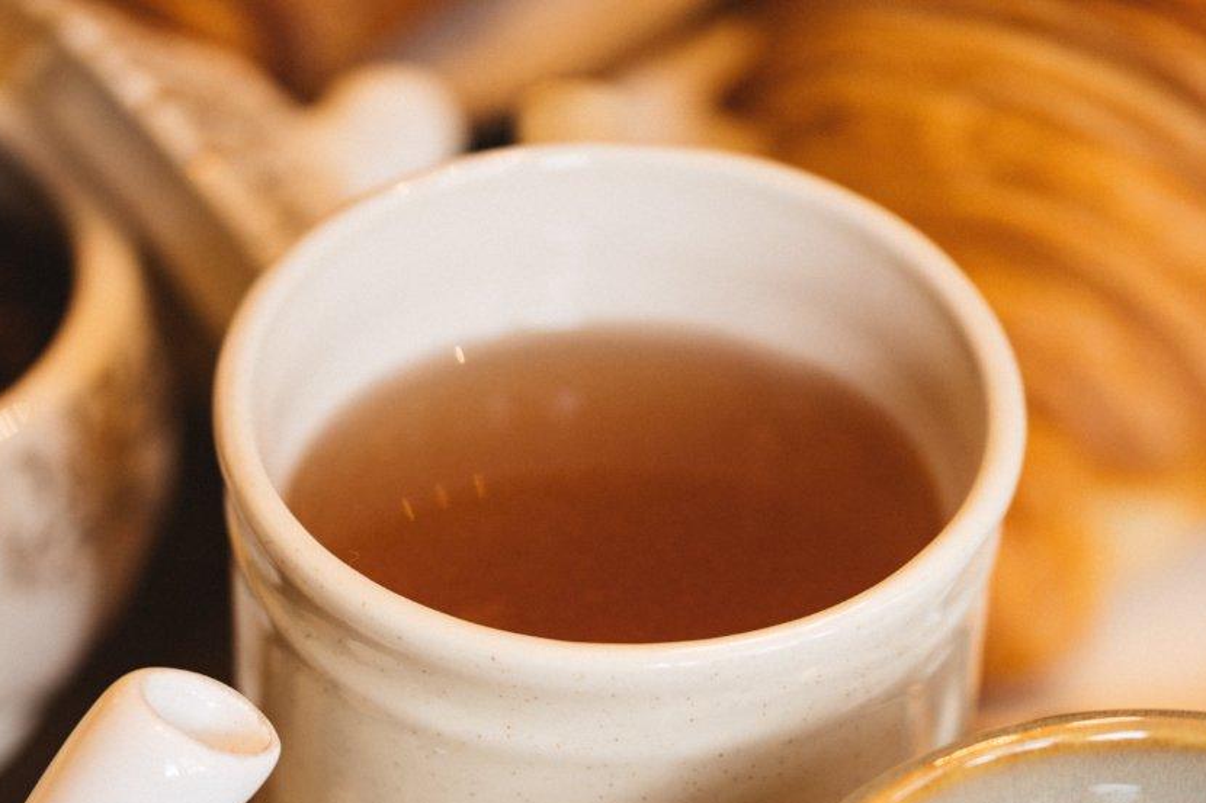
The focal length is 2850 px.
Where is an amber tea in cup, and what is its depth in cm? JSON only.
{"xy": [616, 487], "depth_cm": 29.6}
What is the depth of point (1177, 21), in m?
0.365
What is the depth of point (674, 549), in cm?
28.7
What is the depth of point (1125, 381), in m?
0.370
